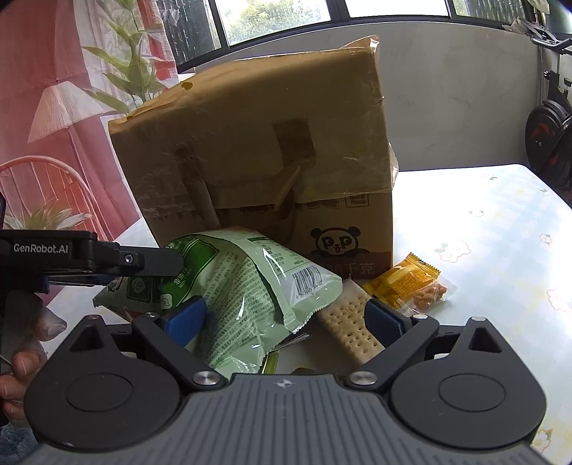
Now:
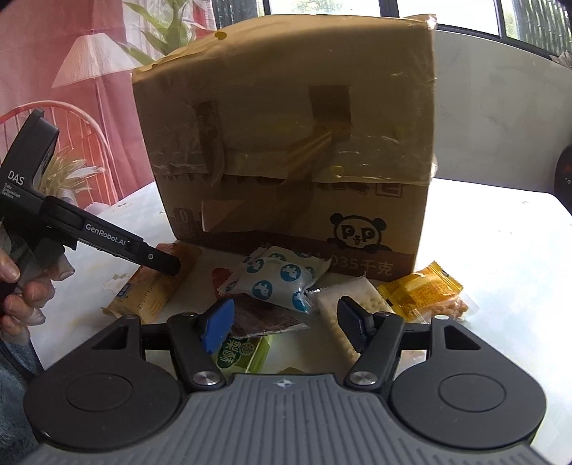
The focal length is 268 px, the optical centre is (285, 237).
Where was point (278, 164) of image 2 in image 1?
[257, 195]
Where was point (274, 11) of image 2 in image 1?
[227, 32]
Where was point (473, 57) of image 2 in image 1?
[426, 42]
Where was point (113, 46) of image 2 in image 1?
[80, 93]
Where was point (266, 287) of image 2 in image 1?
moved
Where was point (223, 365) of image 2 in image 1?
hidden
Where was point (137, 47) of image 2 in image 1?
[102, 90]
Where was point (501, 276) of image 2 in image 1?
[475, 254]
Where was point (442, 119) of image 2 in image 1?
[405, 108]
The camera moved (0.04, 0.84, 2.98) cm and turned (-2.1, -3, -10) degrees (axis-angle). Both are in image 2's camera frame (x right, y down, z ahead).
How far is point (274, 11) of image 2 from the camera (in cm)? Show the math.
Same point in image 1: (227, 32)
Lens distortion: too large to triangulate
Depth: about 120.6 cm
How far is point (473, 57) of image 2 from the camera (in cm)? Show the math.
Same point in image 1: (426, 42)
Lens distortion: too large to triangulate
Depth: about 90.7 cm
